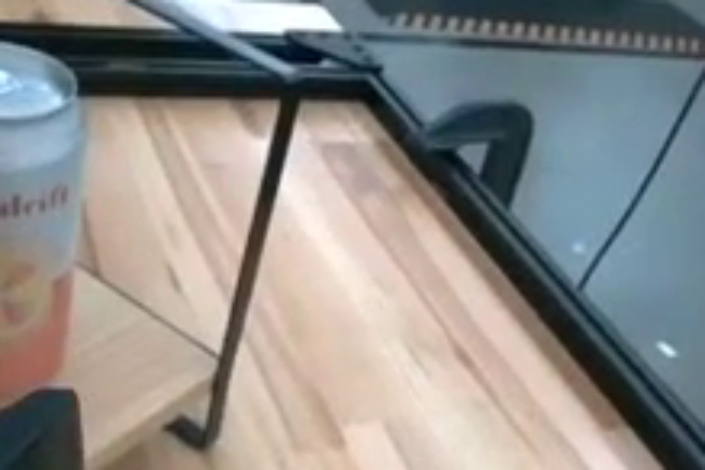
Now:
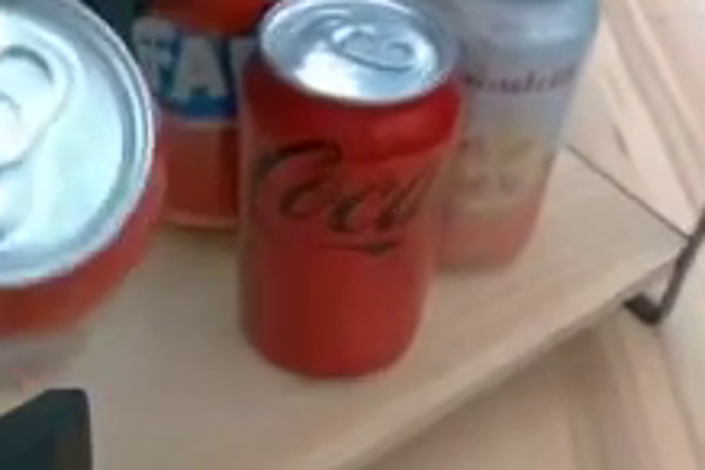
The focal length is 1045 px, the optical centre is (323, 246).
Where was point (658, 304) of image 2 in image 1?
[203, 427]
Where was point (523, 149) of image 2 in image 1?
[24, 275]
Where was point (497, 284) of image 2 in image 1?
hidden
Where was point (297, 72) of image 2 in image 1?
out of view
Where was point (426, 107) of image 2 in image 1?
out of view
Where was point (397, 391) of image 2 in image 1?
out of view
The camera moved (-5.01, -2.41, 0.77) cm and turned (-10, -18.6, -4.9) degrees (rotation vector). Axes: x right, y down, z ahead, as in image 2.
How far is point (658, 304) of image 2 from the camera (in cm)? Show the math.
Match in image 1: (203, 427)
Lens distortion: small
Without the rotation = (203, 427) rotated by (10, 18.6, 4.9) degrees = (538, 247)
Disparity in x = 538 - 658 = -120 px
Pixels from centre = 538 - 323 = 215 px
Depth = (focal length × move right - pixels from centre × move ahead) / disparity = (1045 × (-5.01) - 215 × 0.77) / (-120) = (-5235.45 - 165.55) / (-120) = -5401 / (-120) = 45.0 cm
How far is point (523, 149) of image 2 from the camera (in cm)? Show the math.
Match in image 1: (24, 275)
Lens distortion: small
Without the rotation = (24, 275) rotated by (10, 18.6, 4.9) degrees = (377, 82)
Disparity in x = 377 - 523 = -146 px
Pixels from centre = 377 - 323 = 54 px
Depth = (focal length × move right - pixels from centre × move ahead) / disparity = (1045 × (-5.01) - 54 × 0.77) / (-146) = (-5235.45 - 41.58) / (-146) = -5277.03 / (-146) = 36.1 cm
